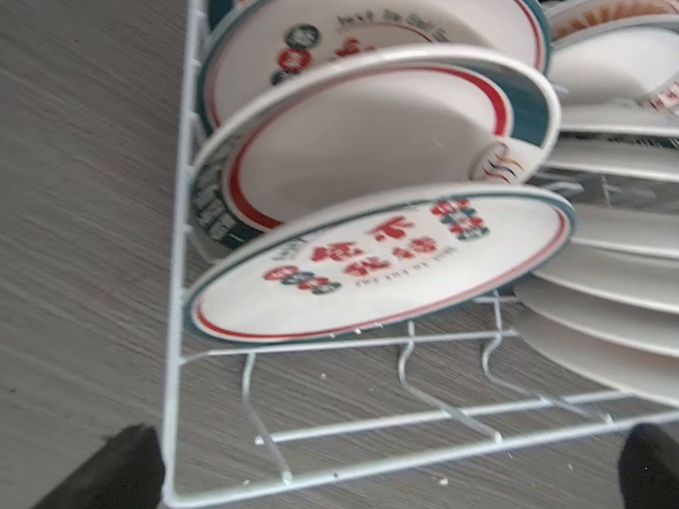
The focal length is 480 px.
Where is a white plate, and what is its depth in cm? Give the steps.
Location: (402, 252)
Edges: (188, 300), (570, 218)
Span in pixels = sqrt((570 - 188)^2 + (300 - 218)^2) = 391 px
True span: about 18.4 cm
Depth = focal length * true span / span in pixels = 480 * 18.4 / 391 = 22.6 cm
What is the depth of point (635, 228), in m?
0.28
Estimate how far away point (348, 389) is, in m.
0.33
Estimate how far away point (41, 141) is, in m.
0.30
